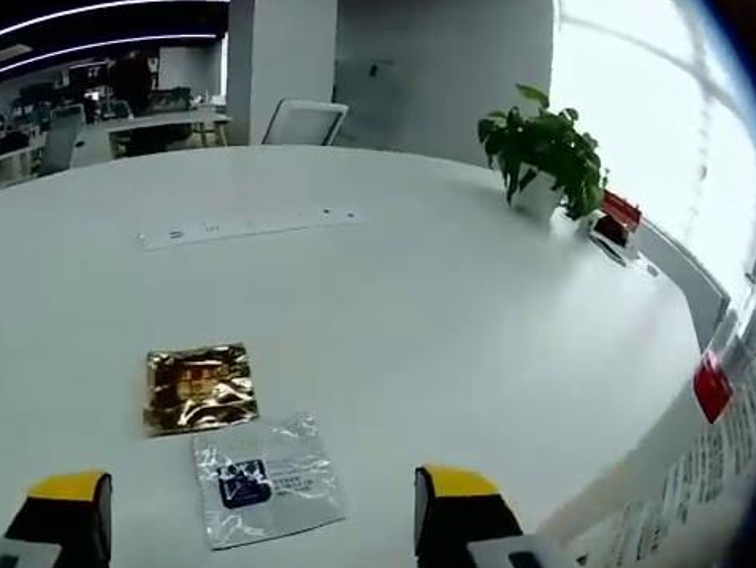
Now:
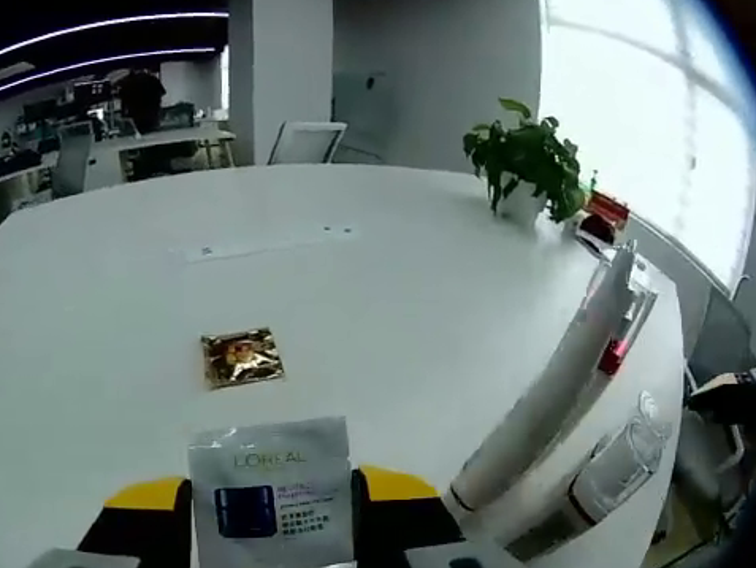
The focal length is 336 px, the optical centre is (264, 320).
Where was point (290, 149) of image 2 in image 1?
[287, 130]
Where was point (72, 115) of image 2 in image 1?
[68, 98]
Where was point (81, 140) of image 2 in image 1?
[69, 121]
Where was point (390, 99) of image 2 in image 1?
[394, 88]
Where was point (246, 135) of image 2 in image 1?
[242, 118]
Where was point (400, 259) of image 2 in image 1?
[413, 252]
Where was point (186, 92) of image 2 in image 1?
[185, 78]
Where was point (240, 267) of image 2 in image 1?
[213, 257]
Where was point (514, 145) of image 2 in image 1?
[533, 134]
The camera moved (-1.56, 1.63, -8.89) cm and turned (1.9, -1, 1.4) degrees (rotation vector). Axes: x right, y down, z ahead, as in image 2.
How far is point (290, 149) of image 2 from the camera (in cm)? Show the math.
Same point in image 1: (287, 130)
Lens distortion: too large to triangulate
Estimated depth ≈ 109.6 cm
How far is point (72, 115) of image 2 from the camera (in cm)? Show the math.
Same point in image 1: (68, 98)
Lens distortion: too large to triangulate
Estimated depth ≈ 373.4 cm
